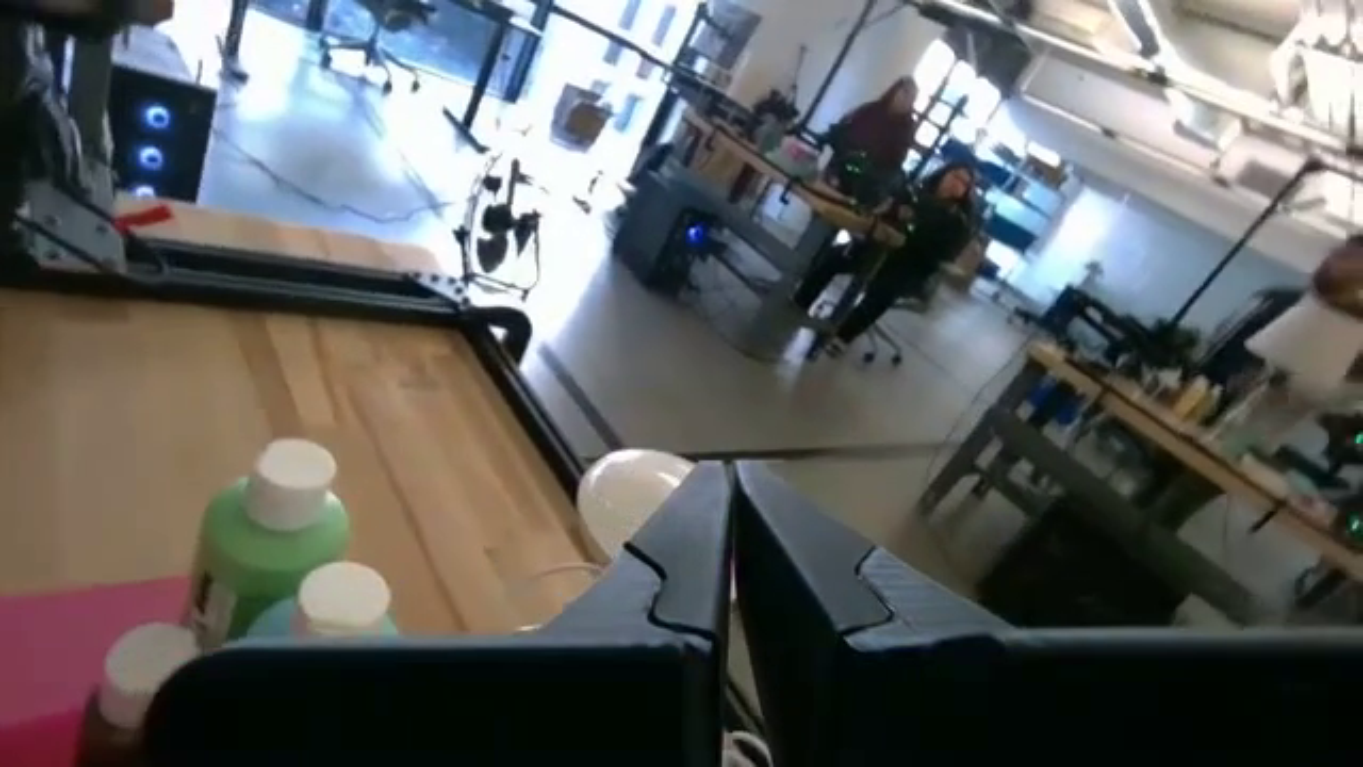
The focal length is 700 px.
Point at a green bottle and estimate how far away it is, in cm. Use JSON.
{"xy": [277, 525], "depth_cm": 24.8}
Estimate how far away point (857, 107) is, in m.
3.80
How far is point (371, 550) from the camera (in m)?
0.44
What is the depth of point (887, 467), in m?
3.19
